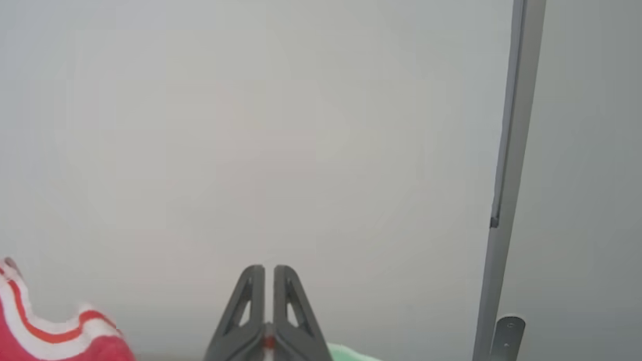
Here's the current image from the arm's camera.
| the spot at pixel (380,293) rearward offset from the spot at pixel (118,107) (cm) | 8.8 |
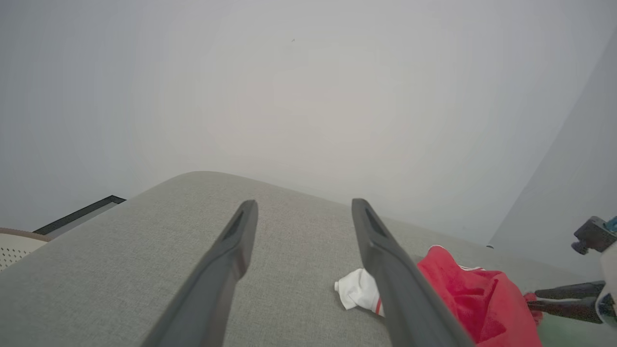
| the spot at pixel (95,179) rearward offset from the spot at pixel (341,180) (cm) | 11.5 |
